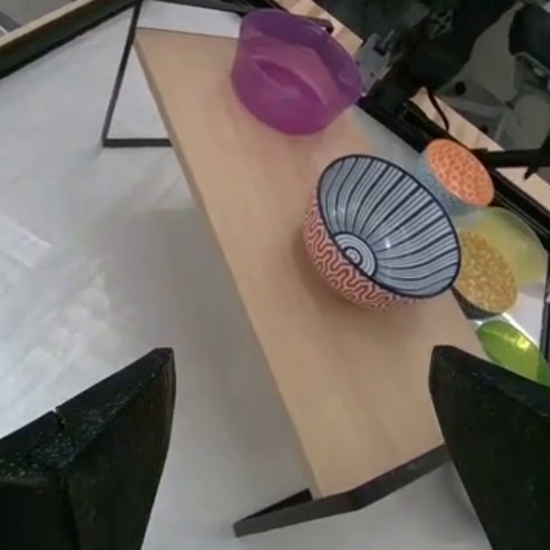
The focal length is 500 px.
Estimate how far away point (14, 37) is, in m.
0.541
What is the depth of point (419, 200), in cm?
38.2
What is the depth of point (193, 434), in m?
0.425
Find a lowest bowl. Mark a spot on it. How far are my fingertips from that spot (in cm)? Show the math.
Where the fingertips would meet: pixel (304, 371), depth ≈ 11.0 cm
Lowest bowl: pixel (382, 241), depth ≈ 38.9 cm
Ahead = object depth − fingertip depth = 38.9 − 11.0 = 27.9 cm
Right of the fingertips ≈ 8.6 cm
Down from the fingertips ≈ -5.1 cm
Straight-line distance = √(ahead² + right² + down²) = √(27.9² + 8.6² + (-5.1)²) = 29.6 cm
